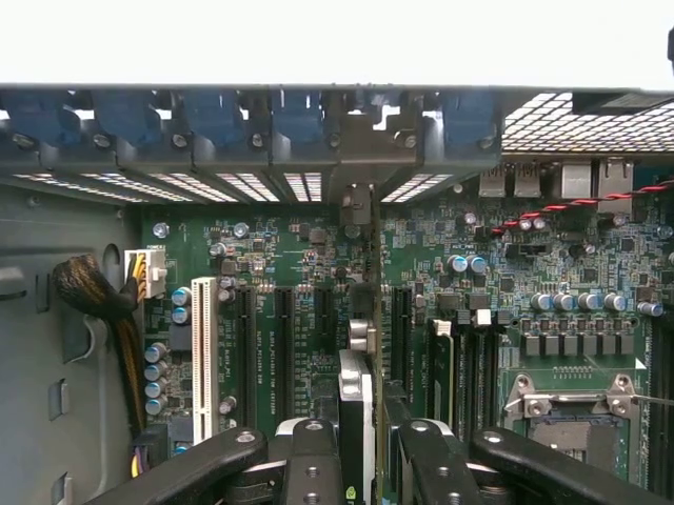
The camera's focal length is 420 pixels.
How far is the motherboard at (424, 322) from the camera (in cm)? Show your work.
True size ≈ 27.4 cm
Edges: (145, 303), (649, 338)
Size in pixels = √((649 - 145)² + (338 - 303)²) = 505 px
Distance from the camera = focal length · true size / size in pixels = 420 · 27.4 / 505 = 22.8 cm
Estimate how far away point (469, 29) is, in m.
0.069
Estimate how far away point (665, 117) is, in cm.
13.5
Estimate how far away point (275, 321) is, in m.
0.219
